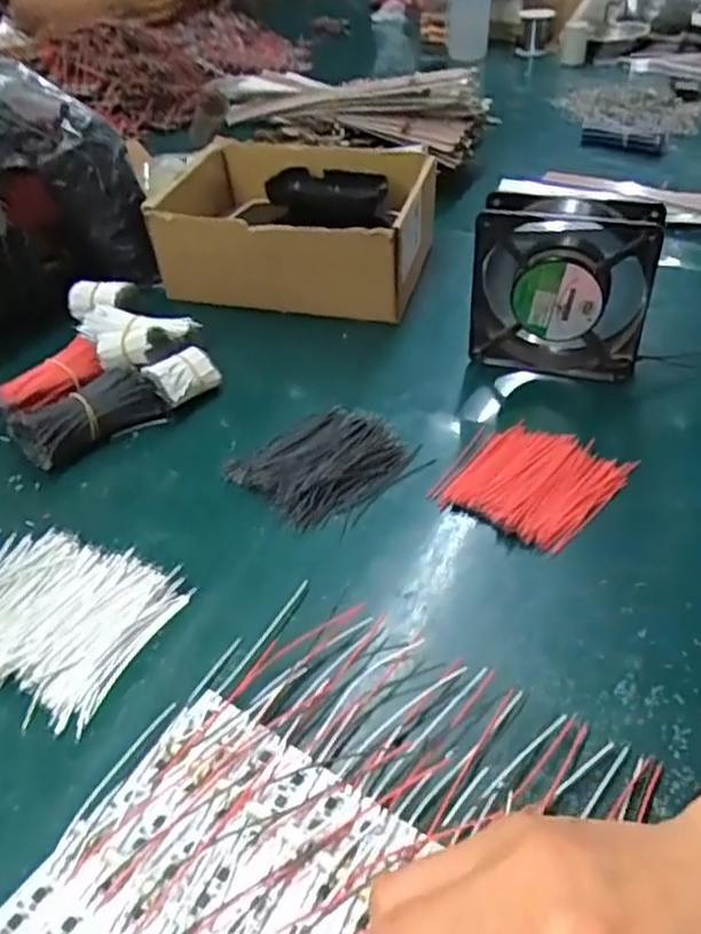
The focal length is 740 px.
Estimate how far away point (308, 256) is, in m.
0.635
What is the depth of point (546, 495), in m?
0.450
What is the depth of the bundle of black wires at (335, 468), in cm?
47.6
